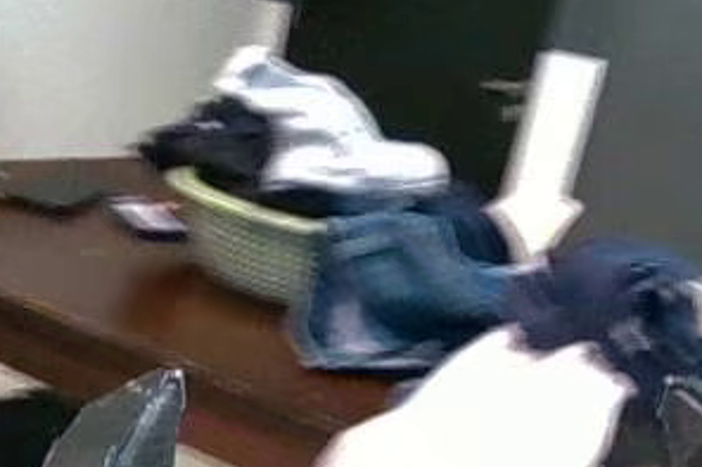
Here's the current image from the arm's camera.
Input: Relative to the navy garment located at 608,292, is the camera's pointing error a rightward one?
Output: No.
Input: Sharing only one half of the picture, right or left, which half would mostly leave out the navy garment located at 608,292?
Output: Left.
